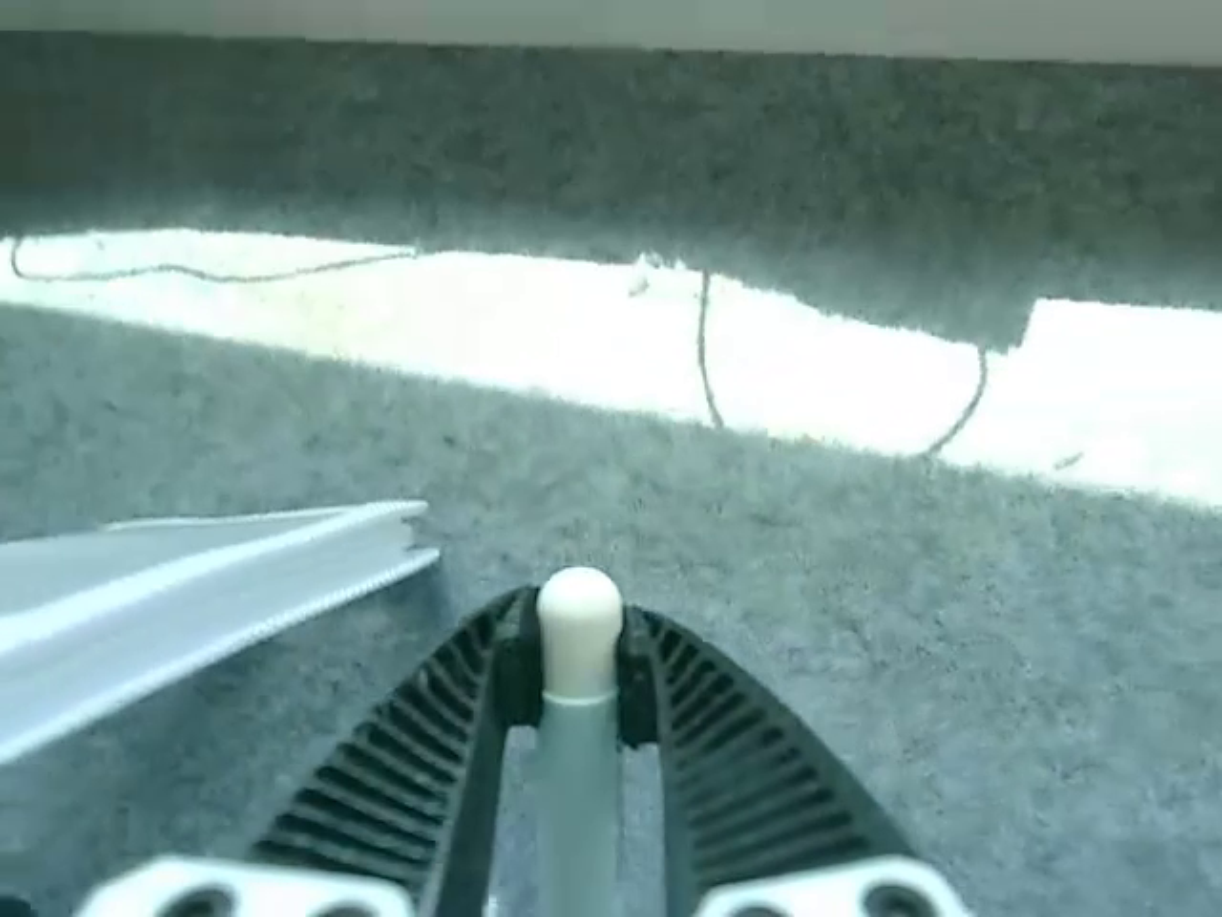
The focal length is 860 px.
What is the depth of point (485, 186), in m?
0.354
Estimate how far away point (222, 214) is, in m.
0.368
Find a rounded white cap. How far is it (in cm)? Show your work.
Location: (579, 633)
Edge pixels: (575, 567), (588, 698)
Apparent size = √((588 - 575)² + (698 - 567)²) = 132 px
True size ≈ 1.8 cm
Distance from the camera = focal length × true size / apparent size = 860 × 1.8 / 132 = 11.7 cm
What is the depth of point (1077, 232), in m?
0.302
